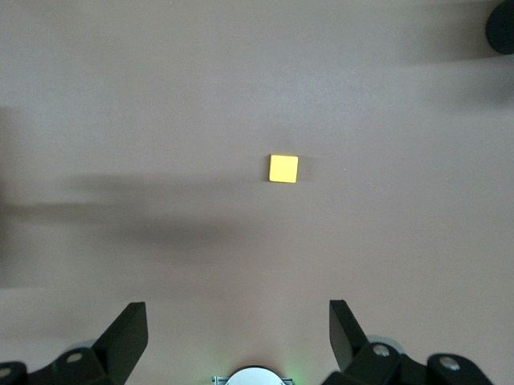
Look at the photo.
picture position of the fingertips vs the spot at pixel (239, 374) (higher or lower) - Higher.
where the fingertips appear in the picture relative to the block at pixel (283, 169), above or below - Below.
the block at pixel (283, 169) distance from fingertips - 43cm.
